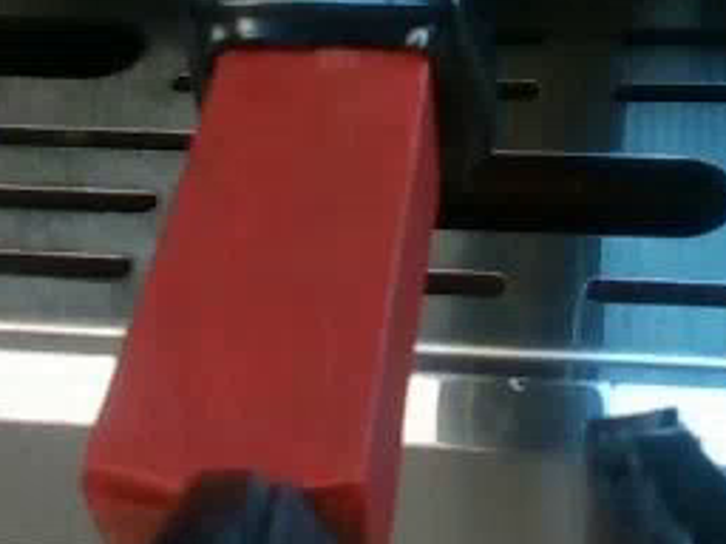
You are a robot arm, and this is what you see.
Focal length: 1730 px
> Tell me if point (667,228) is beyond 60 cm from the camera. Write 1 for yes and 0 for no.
0
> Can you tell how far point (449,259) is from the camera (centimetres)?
27.2 cm
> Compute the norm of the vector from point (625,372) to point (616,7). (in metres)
0.089 m
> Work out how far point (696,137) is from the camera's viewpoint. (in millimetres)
286 mm
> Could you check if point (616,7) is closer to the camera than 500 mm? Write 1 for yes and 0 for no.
1
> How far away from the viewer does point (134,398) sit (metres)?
0.128 m
